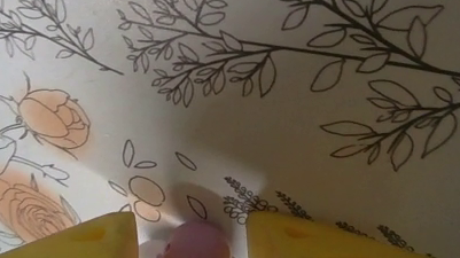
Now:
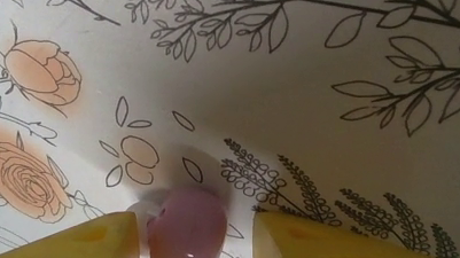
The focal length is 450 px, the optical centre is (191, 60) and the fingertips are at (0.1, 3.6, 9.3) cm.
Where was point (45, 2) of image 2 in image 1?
[54, 55]
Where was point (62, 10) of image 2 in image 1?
[70, 62]
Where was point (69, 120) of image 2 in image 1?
[79, 162]
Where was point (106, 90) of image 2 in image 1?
[113, 133]
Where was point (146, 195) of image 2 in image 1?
[155, 233]
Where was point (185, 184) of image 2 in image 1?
[190, 220]
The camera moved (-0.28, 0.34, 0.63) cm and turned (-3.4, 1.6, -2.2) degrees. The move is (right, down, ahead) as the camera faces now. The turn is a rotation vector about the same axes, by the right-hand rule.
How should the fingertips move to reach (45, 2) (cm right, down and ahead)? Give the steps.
In image 1: (54, 55)
Lens distortion: small
Corrected for the turn = (54, 55) rotated by (3.4, -1.6, 2.2) degrees = (41, 23)
Disparity in y = 23 - 2 = 21 px
Pixels from centre = 23 - 60 = -37 px
Depth = (focal length × move down - pixels from centre × move ahead) / disparity = (450 × 0.34 - (-37) × 0.63) / 21 = (153 - (-23.31)) / 21 = 176.31 / 21 = 8.4 cm
Right of the camera = (x - centre x) × depth / focal length = (45 - 191) × 8.4 / 450 = -2.7 cm
Down from the camera = (y - centre y) × depth / focal length = (2 - 60) × 8.4 / 450 = -1.1 cm
Offset = (right, down, depth) - fingertips = (-2.7, -1.1, 8.4) - (0.1, 3.6, 9.3) = (-2.8, -4.7, -0.9) cm
Is that point where the fingertips would close? no
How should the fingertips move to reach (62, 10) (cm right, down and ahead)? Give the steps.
In image 1: (70, 62)
Lens distortion: small
Corrected for the turn = (70, 62) rotated by (3.4, -1.6, 2.2) degrees = (57, 30)
Disparity in y = 30 - 10 = 20 px
Pixels from centre = 30 - 60 = -30 px
Depth = (focal length × move down - pixels from centre × move ahead) / disparity = (450 × 0.34 - (-30) × 0.63) / 20 = (153 - (-18.9)) / 20 = 171.9 / 20 = 8.6 cm
Right of the camera = (x - centre x) × depth / focal length = (62 - 191) × 8.6 / 450 = -2.5 cm
Down from the camera = (y - centre y) × depth / focal length = (10 - 60) × 8.6 / 450 = -1.0 cm
Offset = (right, down, depth) - fingertips = (-2.5, -1.0, 8.6) - (0.1, 3.6, 9.3) = (-2.6, -4.6, -0.7) cm
Is that point where the fingertips would close? no
